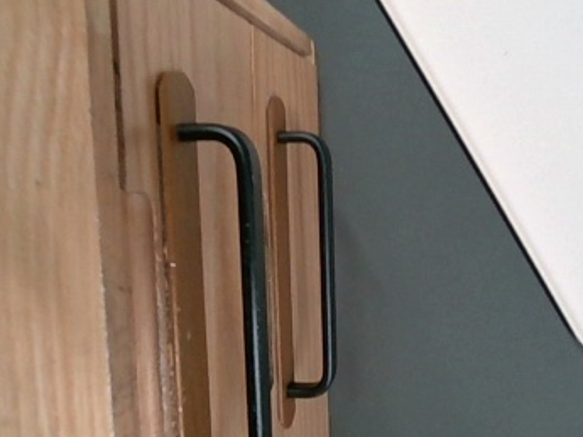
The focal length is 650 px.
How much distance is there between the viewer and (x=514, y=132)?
48.5 cm

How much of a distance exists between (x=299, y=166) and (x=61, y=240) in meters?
0.24

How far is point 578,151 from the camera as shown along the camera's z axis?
1.556 ft

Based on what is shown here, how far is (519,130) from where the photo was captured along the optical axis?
0.48m

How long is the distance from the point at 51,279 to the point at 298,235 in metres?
0.23

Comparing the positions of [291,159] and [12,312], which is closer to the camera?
[12,312]

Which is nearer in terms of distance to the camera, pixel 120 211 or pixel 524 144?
pixel 120 211

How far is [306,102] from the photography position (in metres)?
0.48

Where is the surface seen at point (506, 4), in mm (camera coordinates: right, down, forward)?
(160, -159, 479)

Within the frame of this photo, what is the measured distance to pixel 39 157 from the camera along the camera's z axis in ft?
0.70

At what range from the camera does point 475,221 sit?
1.639 feet

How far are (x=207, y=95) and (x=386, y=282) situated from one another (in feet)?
0.89

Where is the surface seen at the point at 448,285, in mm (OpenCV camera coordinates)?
(124, 54, 509)

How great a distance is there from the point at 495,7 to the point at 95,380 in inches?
15.87

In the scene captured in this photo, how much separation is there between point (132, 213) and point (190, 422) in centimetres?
9.3

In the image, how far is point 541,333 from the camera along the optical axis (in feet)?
1.62

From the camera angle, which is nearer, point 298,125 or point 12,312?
point 12,312

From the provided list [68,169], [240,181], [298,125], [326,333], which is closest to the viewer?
[68,169]

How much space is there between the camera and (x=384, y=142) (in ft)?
1.69

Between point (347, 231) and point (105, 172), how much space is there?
33.1 cm

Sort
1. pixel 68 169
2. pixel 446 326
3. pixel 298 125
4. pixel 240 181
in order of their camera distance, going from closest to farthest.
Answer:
pixel 68 169 → pixel 240 181 → pixel 298 125 → pixel 446 326

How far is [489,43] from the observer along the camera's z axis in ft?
1.59

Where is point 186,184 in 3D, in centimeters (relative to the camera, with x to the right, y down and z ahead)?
(-4.3, -1.4, 27.0)
